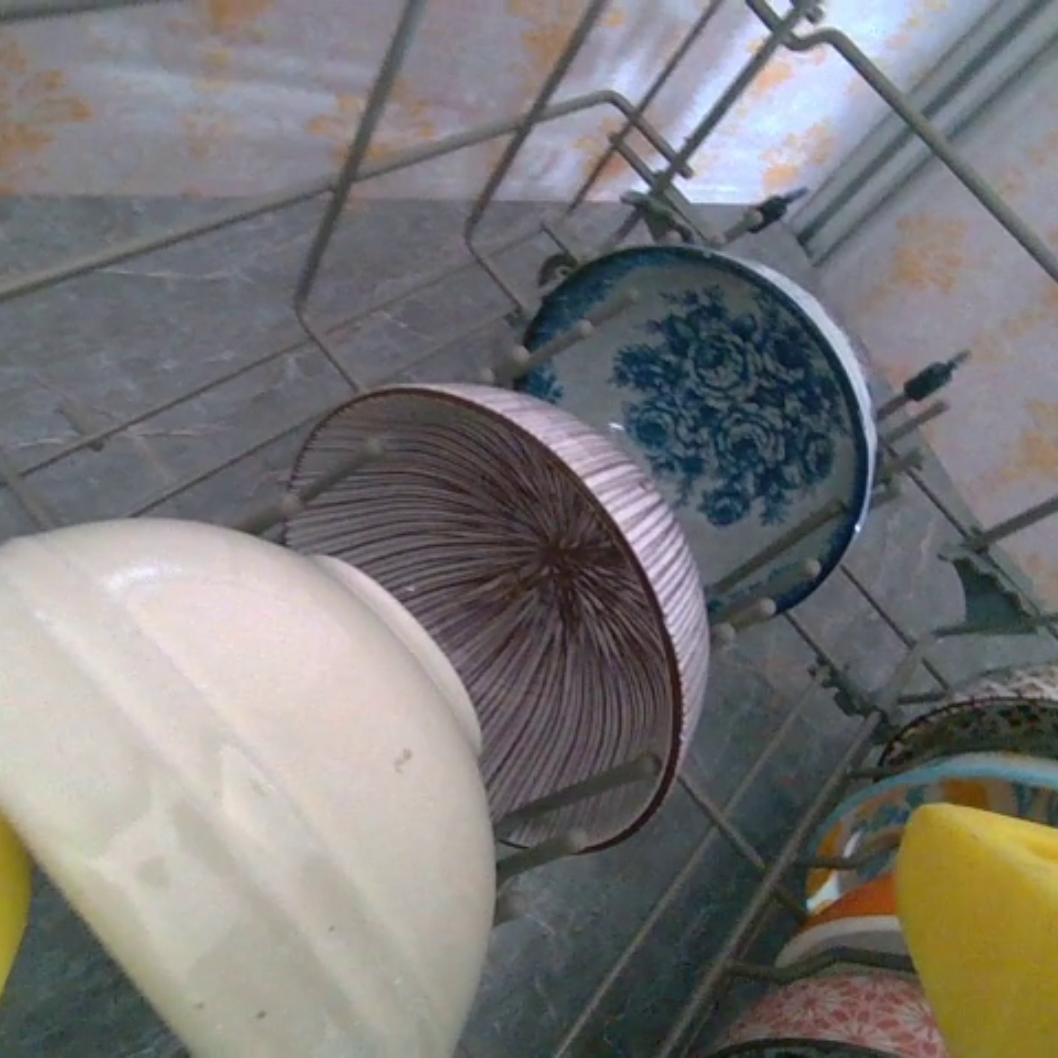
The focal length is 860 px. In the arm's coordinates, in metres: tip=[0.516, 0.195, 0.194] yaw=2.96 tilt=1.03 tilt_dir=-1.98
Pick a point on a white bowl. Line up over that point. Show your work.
White bowl: pixel (234, 772)
Where the gripper would land: (443, 856)
Offset right in the image ≈ -0.026 m
Offset up in the image ≈ 0.005 m
Image right, in the arm's axes = (cos(yaw), sin(yaw)) = (cos(2.96), sin(2.96)) = (-0.984, 0.181)
Image up, in the arm's axes = (-sin(yaw), cos(yaw)) = (-0.181, -0.984)
Move = offset right × image right + offset up × image up = -0.026 × (-0.984, 0.181) + 0.005 × (-0.181, -0.984) = (0.025, -0.010) m
New position = tip + move = (0.516, 0.195) + (0.025, -0.010) = (0.541, 0.185) m
Length of the move = √(0.025² + (-0.010)²) = 0.027 m
Already lined up (within 0.02 m)? 0.027 ≥ 0.02, so no
